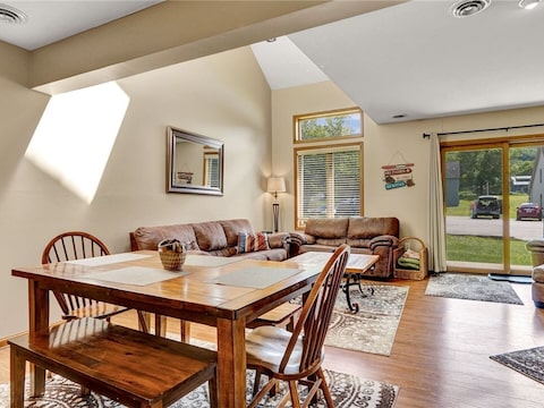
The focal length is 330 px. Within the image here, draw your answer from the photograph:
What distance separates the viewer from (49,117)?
3022 mm

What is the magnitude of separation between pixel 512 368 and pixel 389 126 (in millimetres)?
4239

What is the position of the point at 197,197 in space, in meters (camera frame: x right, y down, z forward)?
(-1.02, -0.09, 4.67)

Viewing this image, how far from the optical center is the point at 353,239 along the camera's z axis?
17.4 ft

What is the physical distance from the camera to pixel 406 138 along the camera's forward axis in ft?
17.8

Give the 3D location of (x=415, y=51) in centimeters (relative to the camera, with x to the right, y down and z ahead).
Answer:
(131, -139, 294)

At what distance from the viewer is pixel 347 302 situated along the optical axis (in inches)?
137

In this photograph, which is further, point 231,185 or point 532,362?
point 231,185

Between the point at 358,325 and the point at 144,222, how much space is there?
2.57 metres

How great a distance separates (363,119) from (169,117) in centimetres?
332

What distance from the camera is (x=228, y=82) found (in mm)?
5321

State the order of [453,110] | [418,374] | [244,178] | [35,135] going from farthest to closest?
[244,178] → [453,110] → [35,135] → [418,374]

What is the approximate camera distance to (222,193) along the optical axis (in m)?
5.14

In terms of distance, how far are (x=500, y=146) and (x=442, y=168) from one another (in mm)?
849

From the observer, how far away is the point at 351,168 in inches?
233

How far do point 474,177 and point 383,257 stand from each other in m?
2.03

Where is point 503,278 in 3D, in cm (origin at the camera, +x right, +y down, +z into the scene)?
(334, 107, 458)

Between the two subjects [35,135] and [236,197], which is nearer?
[35,135]

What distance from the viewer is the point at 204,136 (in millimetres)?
4737

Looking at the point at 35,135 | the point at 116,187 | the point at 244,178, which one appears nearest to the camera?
the point at 35,135

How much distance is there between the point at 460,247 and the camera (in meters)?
5.15

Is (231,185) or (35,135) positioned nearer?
(35,135)

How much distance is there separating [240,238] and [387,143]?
9.81 feet
